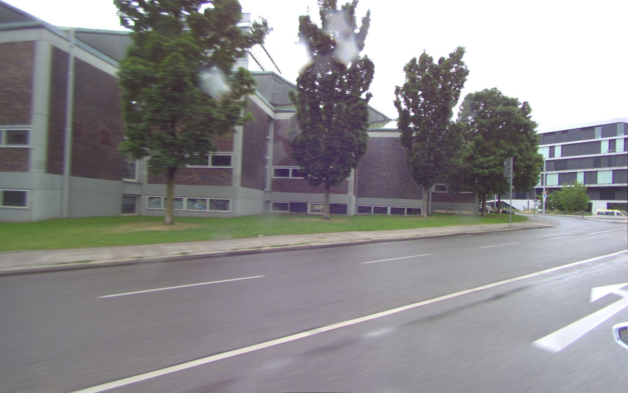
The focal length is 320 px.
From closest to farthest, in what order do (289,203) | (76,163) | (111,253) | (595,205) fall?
(111,253) → (76,163) → (289,203) → (595,205)

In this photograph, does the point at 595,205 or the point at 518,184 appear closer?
the point at 518,184

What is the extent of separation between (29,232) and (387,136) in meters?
29.2

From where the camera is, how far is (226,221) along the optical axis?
692 inches

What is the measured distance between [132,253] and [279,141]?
20.2m

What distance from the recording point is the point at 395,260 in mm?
8540

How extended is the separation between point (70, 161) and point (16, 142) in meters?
3.87

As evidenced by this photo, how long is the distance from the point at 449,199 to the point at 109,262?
37.9 m

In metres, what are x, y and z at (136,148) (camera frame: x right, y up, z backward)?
(-7.90, 2.14, -14.18)

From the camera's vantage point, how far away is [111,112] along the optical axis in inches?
780

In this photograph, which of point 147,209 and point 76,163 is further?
point 147,209

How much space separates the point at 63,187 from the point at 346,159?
1542cm

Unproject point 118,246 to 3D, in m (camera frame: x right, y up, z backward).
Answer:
(-6.18, -1.43, -10.07)

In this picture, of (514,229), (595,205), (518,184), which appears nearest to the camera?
(514,229)

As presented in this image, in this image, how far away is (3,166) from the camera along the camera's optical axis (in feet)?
51.3

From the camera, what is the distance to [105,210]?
19.5 metres

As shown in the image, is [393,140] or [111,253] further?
[393,140]

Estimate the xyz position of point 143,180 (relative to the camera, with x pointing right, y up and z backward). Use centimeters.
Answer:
(-1207, 124, -2242)

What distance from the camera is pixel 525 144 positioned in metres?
29.4

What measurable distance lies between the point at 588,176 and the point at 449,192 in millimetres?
63430

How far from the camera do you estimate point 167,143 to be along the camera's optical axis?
14191 mm

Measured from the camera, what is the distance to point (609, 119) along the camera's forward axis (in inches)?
3009

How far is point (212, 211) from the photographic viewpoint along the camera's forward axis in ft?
70.5
